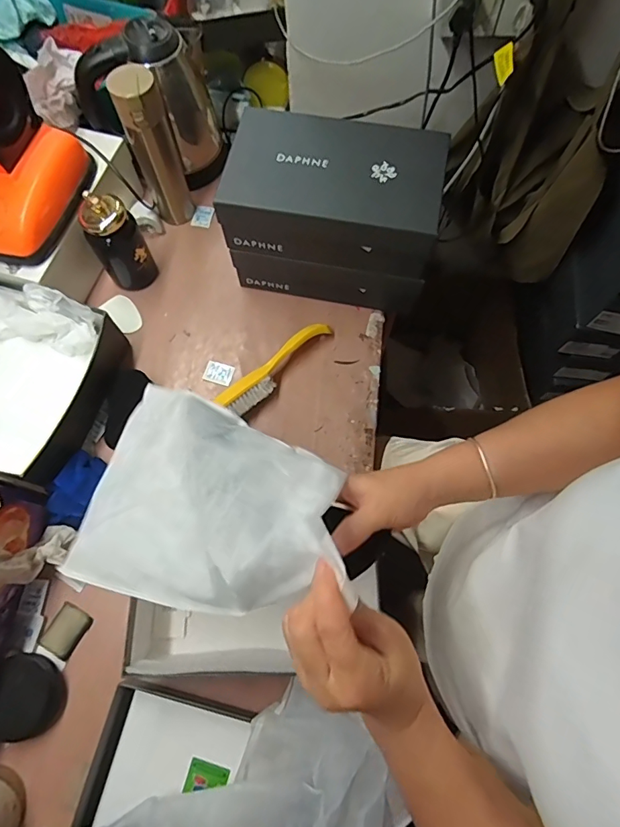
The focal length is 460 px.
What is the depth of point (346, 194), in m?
0.606
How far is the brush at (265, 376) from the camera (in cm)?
70.1
